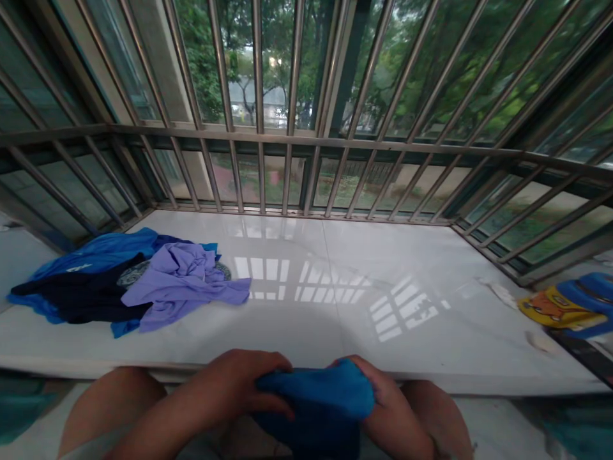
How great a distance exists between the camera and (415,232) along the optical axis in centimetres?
101.1

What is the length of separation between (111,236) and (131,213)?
0.931ft

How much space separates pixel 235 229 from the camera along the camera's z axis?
3.287 feet

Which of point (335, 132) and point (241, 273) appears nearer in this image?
point (335, 132)

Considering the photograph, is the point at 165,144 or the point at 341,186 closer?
the point at 165,144

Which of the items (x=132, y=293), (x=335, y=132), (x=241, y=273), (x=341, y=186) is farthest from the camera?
(x=341, y=186)

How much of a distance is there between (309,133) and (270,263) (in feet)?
3.38

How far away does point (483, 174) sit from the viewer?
2.733 feet

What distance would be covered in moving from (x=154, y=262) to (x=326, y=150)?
0.74m

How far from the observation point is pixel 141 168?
75.6 centimetres

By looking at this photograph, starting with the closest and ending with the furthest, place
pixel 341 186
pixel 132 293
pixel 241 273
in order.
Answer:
pixel 132 293, pixel 241 273, pixel 341 186

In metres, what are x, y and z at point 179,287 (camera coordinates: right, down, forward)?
(-0.313, 0.188, 0.475)

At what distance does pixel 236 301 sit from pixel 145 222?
2.261 feet

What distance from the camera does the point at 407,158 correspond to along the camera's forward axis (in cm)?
75.0

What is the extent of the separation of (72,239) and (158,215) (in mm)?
295

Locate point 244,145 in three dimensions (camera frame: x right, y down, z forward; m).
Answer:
(-0.245, -0.438, 0.745)

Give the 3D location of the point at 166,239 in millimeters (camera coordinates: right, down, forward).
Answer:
(-504, 44, 682)

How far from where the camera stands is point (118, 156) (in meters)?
0.66

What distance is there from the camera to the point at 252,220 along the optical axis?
946mm

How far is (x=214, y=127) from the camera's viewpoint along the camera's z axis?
638 mm

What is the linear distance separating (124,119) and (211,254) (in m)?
0.68

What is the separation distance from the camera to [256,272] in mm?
1409

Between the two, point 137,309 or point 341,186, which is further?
point 341,186
